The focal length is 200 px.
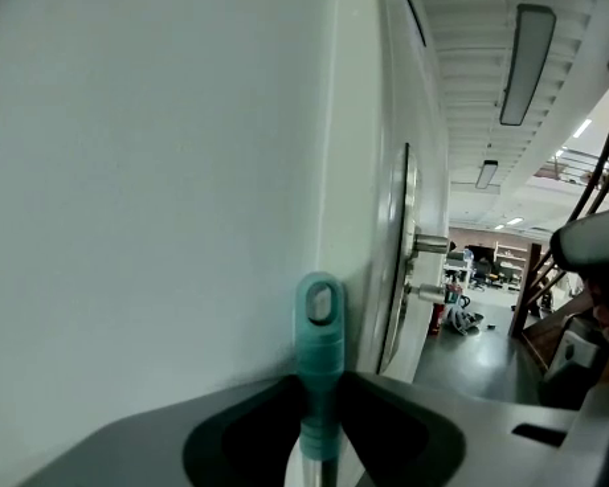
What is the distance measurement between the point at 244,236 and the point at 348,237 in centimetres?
4.9

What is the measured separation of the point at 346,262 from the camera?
0.100m

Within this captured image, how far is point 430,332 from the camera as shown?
1927 mm

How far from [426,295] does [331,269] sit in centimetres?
20.5

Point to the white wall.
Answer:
(135, 200)

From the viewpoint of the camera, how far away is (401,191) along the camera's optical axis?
0.228m

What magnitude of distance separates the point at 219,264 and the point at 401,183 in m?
0.227

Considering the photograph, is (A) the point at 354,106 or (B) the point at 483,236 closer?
(A) the point at 354,106

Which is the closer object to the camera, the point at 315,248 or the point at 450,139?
the point at 315,248

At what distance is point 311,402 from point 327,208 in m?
0.103

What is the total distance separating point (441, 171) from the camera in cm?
73.1

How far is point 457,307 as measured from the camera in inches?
83.57

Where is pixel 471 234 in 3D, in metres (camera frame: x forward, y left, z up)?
(5.267, -5.368, 0.462)

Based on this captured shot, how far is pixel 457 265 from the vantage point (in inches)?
203.31

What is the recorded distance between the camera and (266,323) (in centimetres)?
9.4

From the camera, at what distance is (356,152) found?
94 mm

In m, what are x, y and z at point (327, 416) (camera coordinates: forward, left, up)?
(0.081, -0.011, -0.090)

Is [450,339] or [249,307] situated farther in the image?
[450,339]
